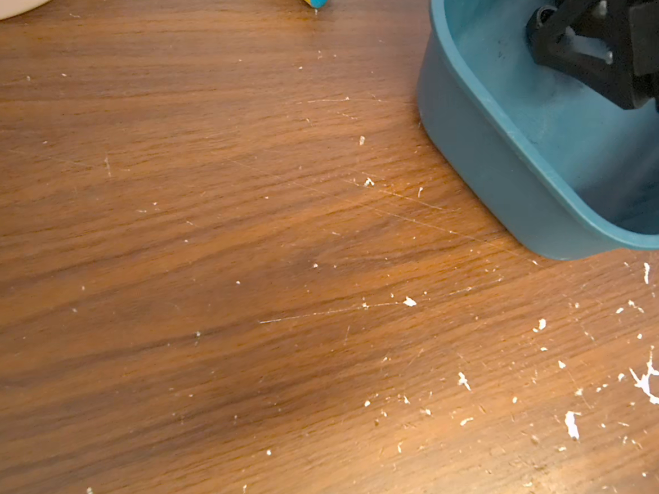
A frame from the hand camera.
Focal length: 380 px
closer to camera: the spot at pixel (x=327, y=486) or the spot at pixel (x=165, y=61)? The spot at pixel (x=327, y=486).
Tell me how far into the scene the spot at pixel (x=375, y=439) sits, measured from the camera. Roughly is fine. Approximately 0.18 meters.
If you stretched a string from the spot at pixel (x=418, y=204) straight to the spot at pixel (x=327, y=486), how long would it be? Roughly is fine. Approximately 0.15 meters.
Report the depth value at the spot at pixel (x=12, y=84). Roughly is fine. Approximately 0.22 meters.
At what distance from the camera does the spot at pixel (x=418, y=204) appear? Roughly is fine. Approximately 0.22 meters.
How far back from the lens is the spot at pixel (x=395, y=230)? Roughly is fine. Approximately 0.21 meters.
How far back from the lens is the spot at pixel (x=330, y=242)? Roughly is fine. Approximately 0.21 meters.
